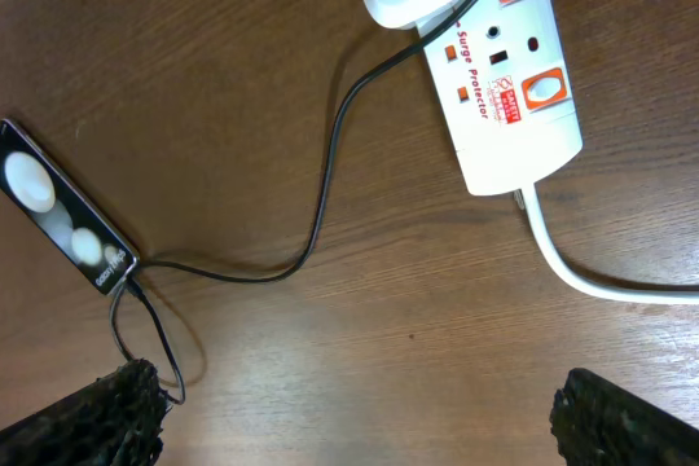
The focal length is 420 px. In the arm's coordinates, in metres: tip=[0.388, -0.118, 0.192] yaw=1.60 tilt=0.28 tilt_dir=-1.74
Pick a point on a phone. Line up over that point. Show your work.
Phone: pixel (18, 166)
Spot straight below the gripper: (448, 177)
Offset right in the picture: about -0.378 m
Offset up in the picture: about -0.015 m (as if seen from straight overhead; perspective puts the point's pixel above the landing spot)
Picture right, in the arm's axes = (cos(yaw), sin(yaw)) = (cos(1.60), sin(1.60)) = (-0.029, 1.000)
Picture up, in the arm's axes = (-sin(yaw), cos(yaw)) = (-1.000, -0.029)
Move = offset right * picture right + offset up * picture up = -0.378 * (-0.029, 1.000) + (-0.015) * (-1.000, -0.029) = (0.026, -0.378) m
New position = tip + move = (0.388, -0.118) + (0.026, -0.378) = (0.414, -0.496) m
Distance to move = sqrt(0.026^2 + (-0.378)^2) = 0.379 m
Lined up already (within 0.02 m)? 0.379 >= 0.02, so no
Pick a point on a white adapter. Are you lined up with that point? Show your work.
White adapter: pixel (495, 57)
Spot straight below the gripper: (448, 177)
Offset right in the picture: about 0.021 m
Offset up in the picture: about 0.071 m
Picture right, in the arm's axes = (cos(yaw), sin(yaw)) = (cos(1.60), sin(1.60)) = (-0.029, 1.000)
Picture up, in the arm's axes = (-sin(yaw), cos(yaw)) = (-1.000, -0.029)
Move = offset right * picture right + offset up * picture up = 0.021 * (-0.029, 1.000) + 0.071 * (-1.000, -0.029) = (-0.072, 0.019) m
New position = tip + move = (0.388, -0.118) + (-0.072, 0.019) = (0.316, -0.099) m
Distance to move = sqrt((-0.072)^2 + 0.019^2) = 0.074 m
Lined up (within 0.02 m)? 0.074 >= 0.02, so no
